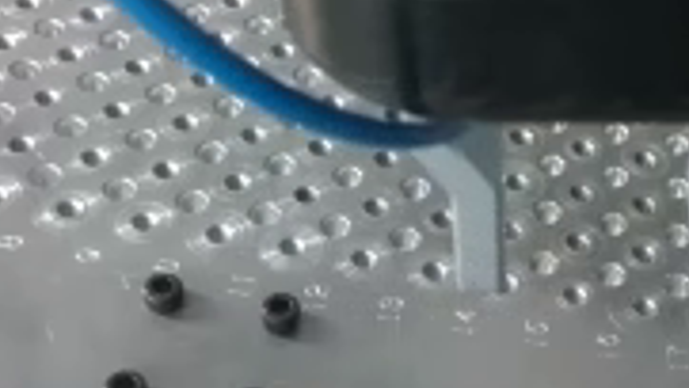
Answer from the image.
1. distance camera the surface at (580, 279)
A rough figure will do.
32cm
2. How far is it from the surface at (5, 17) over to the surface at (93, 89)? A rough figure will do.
4cm
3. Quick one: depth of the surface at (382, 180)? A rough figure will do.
35cm
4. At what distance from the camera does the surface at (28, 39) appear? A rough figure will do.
38cm
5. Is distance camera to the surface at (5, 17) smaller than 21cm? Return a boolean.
False
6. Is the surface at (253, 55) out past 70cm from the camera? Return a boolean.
False
